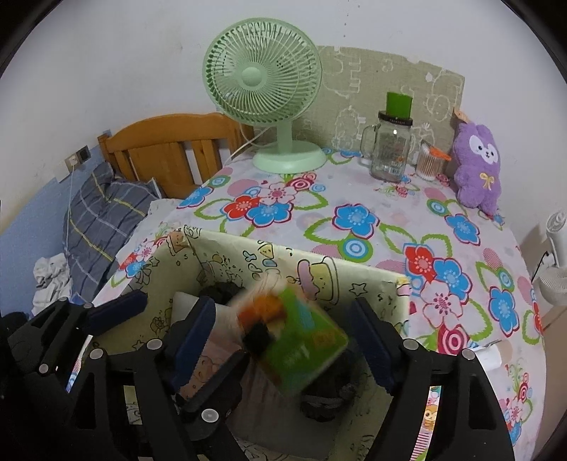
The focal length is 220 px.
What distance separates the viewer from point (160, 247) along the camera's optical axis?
16.4 centimetres

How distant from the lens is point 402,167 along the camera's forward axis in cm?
37.0

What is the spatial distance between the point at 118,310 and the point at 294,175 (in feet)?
1.293

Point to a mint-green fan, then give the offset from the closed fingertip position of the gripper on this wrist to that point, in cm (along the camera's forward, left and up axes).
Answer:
(262, 78), offset (14.0, 3.0, 29.3)

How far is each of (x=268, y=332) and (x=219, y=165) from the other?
0.679 meters

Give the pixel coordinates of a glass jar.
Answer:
[389,149]

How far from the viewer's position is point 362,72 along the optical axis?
364 millimetres

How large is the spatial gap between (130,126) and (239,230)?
32.18 inches

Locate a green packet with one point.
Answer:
(301,340)

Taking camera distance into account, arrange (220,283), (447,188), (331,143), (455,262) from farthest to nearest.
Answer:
(331,143)
(447,188)
(455,262)
(220,283)

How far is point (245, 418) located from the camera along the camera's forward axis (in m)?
0.126

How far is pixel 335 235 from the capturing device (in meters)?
0.298

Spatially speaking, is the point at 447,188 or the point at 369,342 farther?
the point at 447,188

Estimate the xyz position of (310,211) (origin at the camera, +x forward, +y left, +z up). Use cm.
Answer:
(34.2, -4.5, 5.1)

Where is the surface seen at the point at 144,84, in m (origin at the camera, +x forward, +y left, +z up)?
(0.530, 0.511, 0.594)

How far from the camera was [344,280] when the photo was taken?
143mm

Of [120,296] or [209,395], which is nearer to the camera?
[209,395]

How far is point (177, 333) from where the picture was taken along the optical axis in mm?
78

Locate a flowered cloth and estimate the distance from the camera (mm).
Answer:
[354,216], 327 mm

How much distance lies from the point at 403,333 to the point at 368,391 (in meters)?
0.042

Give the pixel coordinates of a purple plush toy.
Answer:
(478, 170)

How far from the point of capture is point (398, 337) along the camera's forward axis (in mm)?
73
